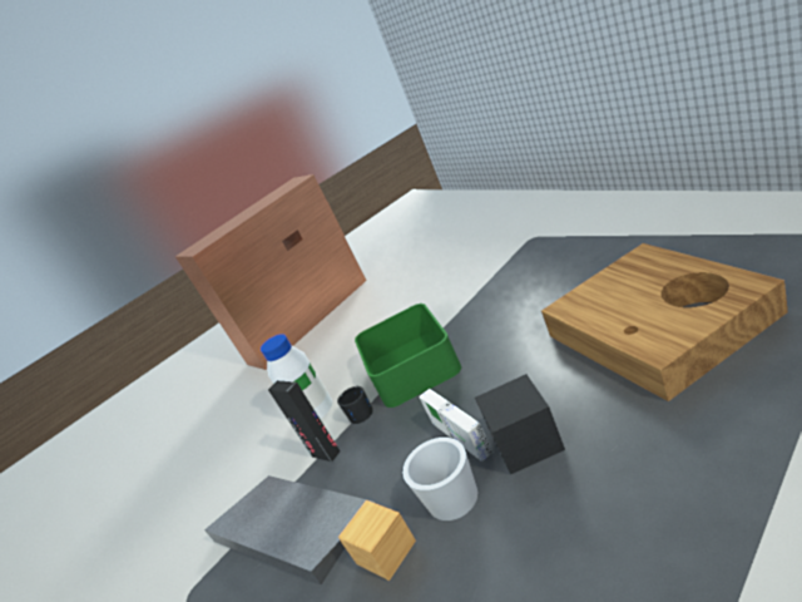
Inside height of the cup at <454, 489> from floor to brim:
36 mm
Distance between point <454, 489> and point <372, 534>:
67 mm
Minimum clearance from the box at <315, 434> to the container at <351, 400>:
35 mm
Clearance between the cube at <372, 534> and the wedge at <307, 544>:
21 mm
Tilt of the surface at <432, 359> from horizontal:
90 degrees
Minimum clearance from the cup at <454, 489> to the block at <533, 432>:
24 mm
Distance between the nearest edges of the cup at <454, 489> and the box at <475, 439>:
15 mm
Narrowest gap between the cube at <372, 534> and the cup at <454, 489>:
20 mm
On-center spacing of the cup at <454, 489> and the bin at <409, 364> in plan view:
199 mm
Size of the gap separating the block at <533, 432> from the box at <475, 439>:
5 mm
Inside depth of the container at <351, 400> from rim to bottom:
24 mm
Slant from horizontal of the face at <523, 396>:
0 degrees
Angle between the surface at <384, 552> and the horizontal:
90 degrees
